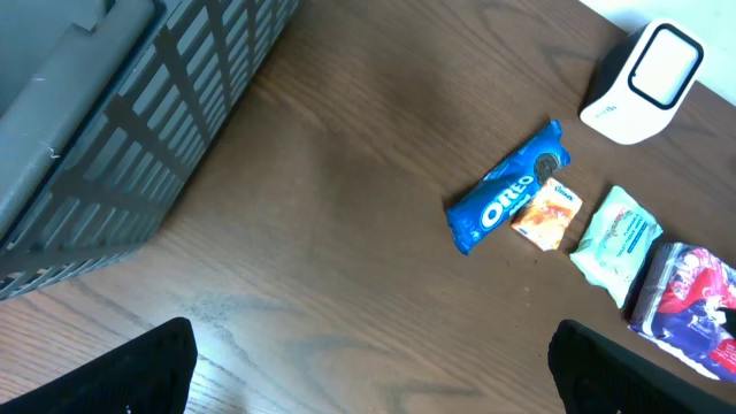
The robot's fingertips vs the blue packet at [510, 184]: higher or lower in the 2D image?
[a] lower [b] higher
a
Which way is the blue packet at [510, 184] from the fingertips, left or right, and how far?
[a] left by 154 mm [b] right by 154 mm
b
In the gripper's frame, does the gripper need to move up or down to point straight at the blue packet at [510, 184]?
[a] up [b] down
b
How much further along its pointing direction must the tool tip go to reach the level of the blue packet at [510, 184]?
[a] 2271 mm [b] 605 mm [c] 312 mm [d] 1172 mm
c
